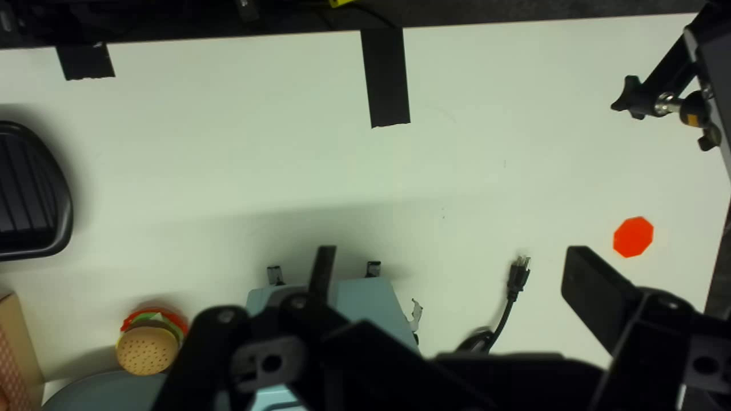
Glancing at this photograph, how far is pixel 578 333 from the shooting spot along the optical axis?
2.272 feet

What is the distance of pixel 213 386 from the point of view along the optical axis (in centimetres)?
8.5

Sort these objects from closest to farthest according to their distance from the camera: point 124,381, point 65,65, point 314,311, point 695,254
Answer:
point 314,311 → point 65,65 → point 124,381 → point 695,254

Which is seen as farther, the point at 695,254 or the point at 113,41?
the point at 695,254

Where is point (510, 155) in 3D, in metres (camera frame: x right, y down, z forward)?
(0.194, -0.069, 0.568)

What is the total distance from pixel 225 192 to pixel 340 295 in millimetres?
190

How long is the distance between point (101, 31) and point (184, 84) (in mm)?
106

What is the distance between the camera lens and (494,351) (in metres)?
0.676

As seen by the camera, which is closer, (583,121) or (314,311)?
(314,311)

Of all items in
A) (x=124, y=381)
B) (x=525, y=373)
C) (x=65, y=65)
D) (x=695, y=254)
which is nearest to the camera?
(x=525, y=373)

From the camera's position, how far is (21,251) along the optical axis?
1.546 ft

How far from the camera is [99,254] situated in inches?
20.28

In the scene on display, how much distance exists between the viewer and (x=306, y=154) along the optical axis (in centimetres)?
52.0

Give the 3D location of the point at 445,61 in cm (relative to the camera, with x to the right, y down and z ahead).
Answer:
(9.6, -17.8, 51.3)

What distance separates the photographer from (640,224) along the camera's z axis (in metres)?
0.641

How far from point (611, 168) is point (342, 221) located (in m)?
0.393

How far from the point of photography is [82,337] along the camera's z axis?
546mm

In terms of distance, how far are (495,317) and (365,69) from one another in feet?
1.376

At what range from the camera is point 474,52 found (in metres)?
0.515

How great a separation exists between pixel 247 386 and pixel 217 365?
0.024 m

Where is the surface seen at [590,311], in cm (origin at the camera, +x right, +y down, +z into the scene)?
(7.4, 3.5, 13.9)

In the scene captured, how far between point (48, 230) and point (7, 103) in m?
0.144

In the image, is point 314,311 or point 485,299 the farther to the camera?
point 485,299
